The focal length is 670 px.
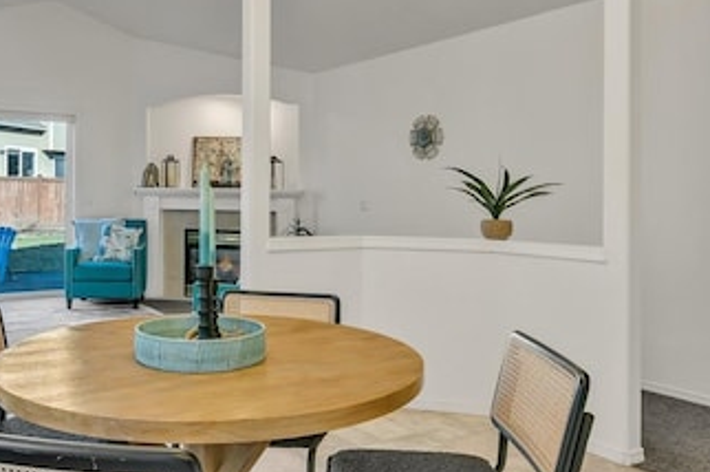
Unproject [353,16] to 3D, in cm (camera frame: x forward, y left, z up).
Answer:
(547, 3, 180)

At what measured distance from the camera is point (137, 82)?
6.87m

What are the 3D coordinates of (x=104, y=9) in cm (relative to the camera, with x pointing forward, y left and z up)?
(627, 250, 225)

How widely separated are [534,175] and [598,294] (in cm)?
196

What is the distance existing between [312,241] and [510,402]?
1841mm

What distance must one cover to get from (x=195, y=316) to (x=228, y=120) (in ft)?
19.6

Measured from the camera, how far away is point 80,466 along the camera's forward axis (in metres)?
0.83

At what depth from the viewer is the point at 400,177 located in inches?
241

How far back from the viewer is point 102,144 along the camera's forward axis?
6714mm

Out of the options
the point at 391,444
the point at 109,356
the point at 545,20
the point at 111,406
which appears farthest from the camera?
the point at 545,20

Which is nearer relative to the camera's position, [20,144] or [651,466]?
[651,466]

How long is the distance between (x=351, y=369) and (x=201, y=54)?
20.6 ft

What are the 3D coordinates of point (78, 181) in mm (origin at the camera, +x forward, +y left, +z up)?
(6614, 2884, 561)

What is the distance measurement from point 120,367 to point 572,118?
13.3 ft

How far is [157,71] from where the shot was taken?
22.7ft

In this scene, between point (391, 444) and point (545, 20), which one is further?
point (545, 20)

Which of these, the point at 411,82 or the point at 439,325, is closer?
the point at 439,325

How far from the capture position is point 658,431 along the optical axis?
3.54 meters

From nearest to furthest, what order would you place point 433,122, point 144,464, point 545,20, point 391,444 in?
point 144,464 < point 391,444 < point 545,20 < point 433,122

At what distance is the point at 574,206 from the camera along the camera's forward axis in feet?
15.7

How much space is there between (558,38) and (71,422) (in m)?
4.50

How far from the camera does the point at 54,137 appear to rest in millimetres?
6778

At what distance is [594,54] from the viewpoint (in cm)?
464
